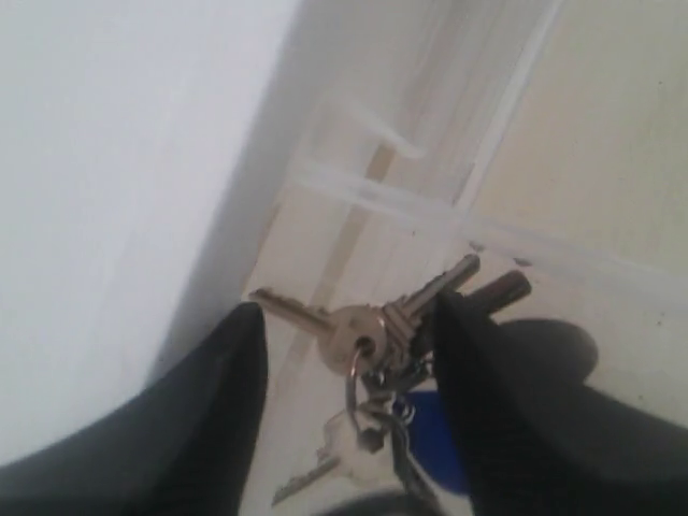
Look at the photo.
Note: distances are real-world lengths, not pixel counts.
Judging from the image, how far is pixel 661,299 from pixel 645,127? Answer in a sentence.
Measured point to point, pixel 661,299 and pixel 645,127 are 9.5 cm apart.
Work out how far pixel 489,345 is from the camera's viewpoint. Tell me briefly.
Pixel 489,345 sits 9.4 cm from the camera.
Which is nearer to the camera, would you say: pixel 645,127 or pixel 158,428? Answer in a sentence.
From the camera's viewpoint, the closer of pixel 645,127 and pixel 158,428 is pixel 158,428.
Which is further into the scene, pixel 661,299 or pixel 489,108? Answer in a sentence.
Of pixel 661,299 and pixel 489,108, the camera is farther from pixel 489,108.
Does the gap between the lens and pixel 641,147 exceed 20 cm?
yes
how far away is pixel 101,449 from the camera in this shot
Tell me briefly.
The distance between the lens and pixel 101,449 is 6.6 cm.
